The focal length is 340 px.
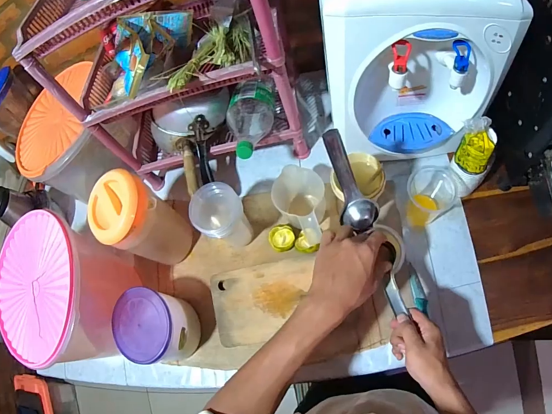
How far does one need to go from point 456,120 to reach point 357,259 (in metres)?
0.376

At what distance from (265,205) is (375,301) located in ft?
0.994

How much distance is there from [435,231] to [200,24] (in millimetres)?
634

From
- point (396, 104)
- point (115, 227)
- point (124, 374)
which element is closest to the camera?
point (115, 227)

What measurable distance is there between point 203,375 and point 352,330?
32.4 centimetres

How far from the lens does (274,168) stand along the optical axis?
76.8 centimetres

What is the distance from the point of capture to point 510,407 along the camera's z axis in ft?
3.293

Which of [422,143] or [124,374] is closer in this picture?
[422,143]

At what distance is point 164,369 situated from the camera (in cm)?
64.6

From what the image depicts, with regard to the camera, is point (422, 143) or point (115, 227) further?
point (422, 143)

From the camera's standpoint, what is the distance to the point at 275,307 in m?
0.632

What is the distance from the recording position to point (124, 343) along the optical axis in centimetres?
53.7

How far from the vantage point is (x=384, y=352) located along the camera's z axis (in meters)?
0.559

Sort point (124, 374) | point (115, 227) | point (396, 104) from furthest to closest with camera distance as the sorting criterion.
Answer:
point (124, 374)
point (396, 104)
point (115, 227)

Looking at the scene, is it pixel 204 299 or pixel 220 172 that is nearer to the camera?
pixel 204 299

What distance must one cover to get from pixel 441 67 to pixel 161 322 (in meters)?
0.647

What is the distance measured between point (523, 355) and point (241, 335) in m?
1.291

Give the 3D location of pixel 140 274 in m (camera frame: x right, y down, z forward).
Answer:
(-0.325, 0.152, 0.737)

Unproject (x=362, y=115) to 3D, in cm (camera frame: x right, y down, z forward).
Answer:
(14.9, -16.3, 56.5)

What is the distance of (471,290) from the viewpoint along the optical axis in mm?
564

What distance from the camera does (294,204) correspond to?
0.727m

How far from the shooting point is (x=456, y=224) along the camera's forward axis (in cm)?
61.9

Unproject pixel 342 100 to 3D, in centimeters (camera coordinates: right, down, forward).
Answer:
(10.4, -17.4, 52.3)
